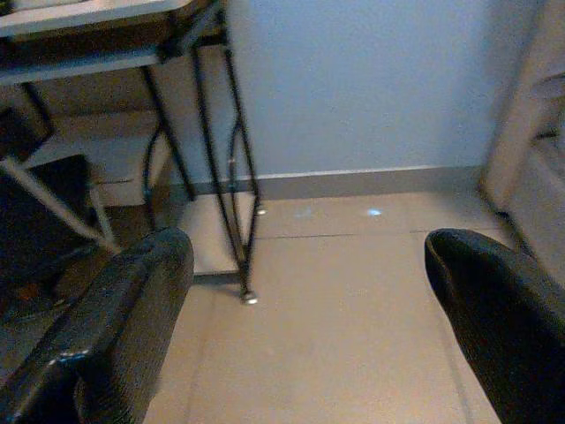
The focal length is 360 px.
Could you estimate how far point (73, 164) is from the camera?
Its depth is about 82.2 centimetres.
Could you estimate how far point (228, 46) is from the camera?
Its depth is about 83.0 centimetres.
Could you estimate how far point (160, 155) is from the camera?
Its depth is about 96.1 centimetres.
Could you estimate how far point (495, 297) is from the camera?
Its depth is about 7.2 centimetres.
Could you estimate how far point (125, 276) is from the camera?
Its depth is about 7.1 centimetres.
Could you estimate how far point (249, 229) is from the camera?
Its depth is about 103.9 centimetres.
